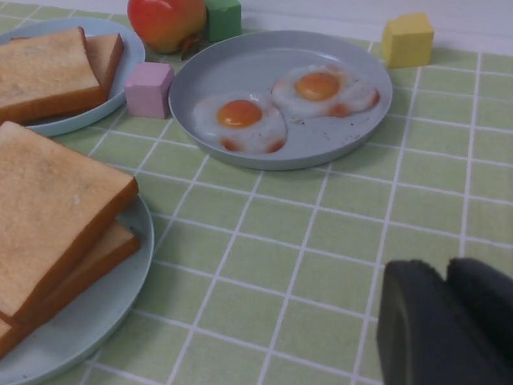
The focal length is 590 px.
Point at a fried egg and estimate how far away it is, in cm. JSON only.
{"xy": [240, 120], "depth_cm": 48.5}
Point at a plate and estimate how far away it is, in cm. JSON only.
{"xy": [240, 65], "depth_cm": 55.7}
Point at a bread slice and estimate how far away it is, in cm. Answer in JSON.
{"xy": [4, 227], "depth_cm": 37.2}
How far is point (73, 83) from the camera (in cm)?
50.4
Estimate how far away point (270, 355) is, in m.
0.34
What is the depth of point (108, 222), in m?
0.39
